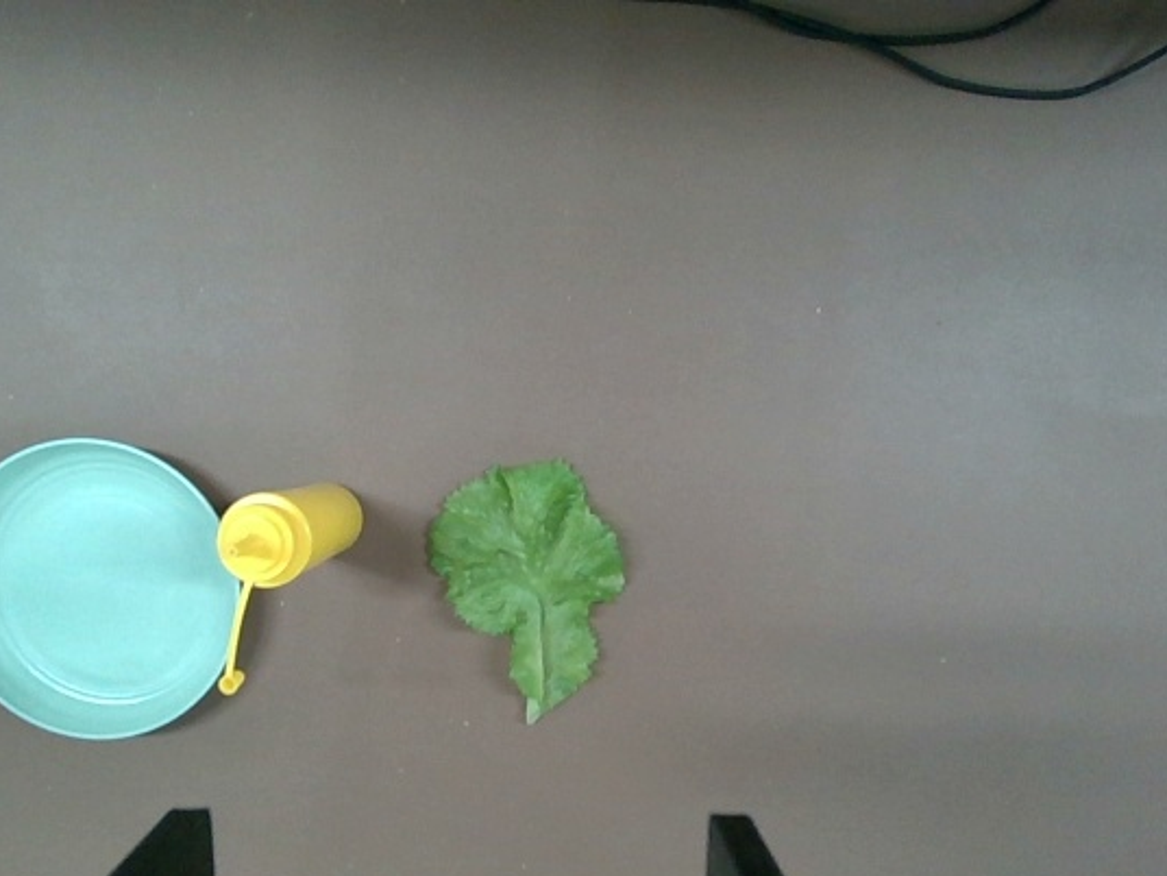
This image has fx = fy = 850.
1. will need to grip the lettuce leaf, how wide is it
11.1 cm
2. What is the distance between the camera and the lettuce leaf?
54.6 cm
